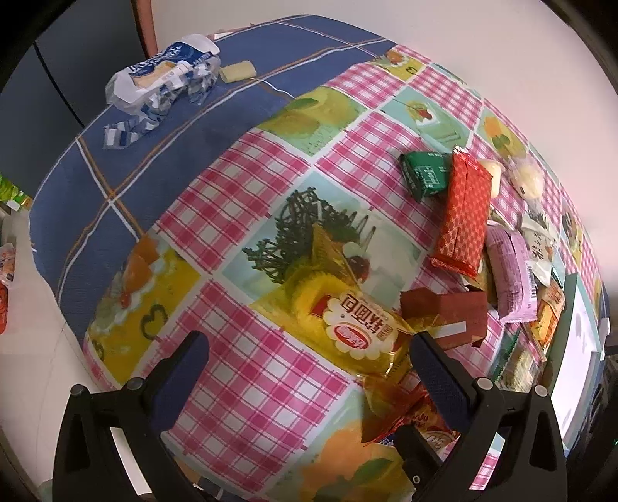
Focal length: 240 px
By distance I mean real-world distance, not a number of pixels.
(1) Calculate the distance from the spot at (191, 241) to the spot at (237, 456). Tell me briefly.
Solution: approx 6.4 inches
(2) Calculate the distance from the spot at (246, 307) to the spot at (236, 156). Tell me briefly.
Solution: approx 5.1 inches
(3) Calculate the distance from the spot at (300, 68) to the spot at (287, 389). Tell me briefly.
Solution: approx 14.1 inches
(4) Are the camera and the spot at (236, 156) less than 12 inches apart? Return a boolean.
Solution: True
